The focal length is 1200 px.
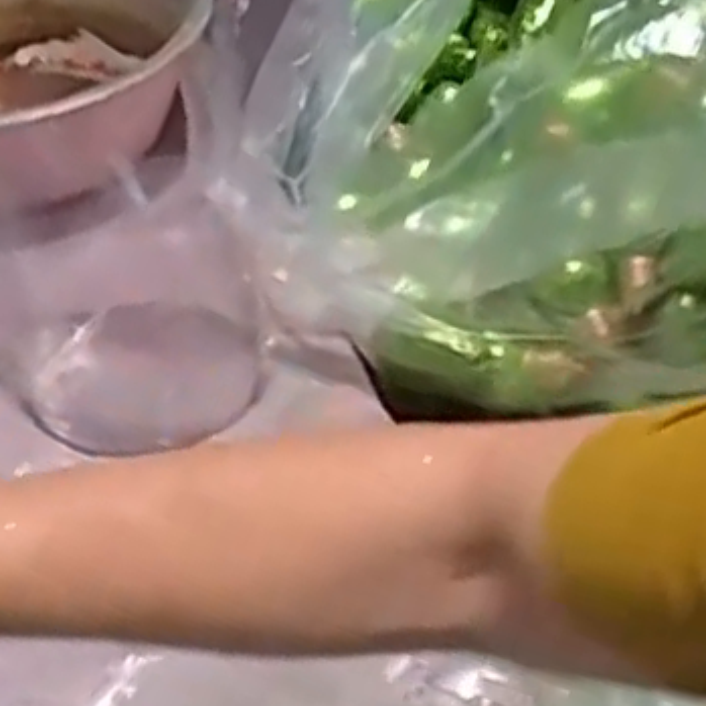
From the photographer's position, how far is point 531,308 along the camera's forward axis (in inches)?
26.60

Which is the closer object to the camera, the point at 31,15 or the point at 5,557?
the point at 5,557

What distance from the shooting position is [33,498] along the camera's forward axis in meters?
0.368

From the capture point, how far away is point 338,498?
0.356m

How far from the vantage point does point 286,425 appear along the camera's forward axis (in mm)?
665

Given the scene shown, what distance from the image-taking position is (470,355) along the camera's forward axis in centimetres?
68.5

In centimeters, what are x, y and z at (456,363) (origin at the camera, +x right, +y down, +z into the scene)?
(6.0, 0.6, 69.0)

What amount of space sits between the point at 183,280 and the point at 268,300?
0.181 feet

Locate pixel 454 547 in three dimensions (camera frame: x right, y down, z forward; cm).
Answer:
(3.0, 5.7, 35.0)

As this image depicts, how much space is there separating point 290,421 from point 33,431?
138 millimetres

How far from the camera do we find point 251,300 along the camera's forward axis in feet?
2.384

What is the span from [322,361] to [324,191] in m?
0.134

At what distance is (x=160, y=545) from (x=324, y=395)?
0.315 meters

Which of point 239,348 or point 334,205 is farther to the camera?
point 334,205

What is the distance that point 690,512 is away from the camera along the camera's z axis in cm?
27.7

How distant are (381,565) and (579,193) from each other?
384 millimetres

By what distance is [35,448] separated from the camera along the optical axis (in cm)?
66.7

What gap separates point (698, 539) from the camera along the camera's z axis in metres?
0.276

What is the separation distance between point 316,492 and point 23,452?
1.148ft

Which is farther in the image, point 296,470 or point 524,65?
point 524,65

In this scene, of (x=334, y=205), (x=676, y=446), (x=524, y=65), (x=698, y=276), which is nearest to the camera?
(x=676, y=446)

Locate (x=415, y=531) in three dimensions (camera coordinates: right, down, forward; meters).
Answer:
(0.019, 0.053, 0.352)

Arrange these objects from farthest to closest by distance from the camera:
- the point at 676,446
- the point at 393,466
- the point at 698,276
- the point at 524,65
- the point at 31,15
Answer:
1. the point at 31,15
2. the point at 698,276
3. the point at 524,65
4. the point at 393,466
5. the point at 676,446
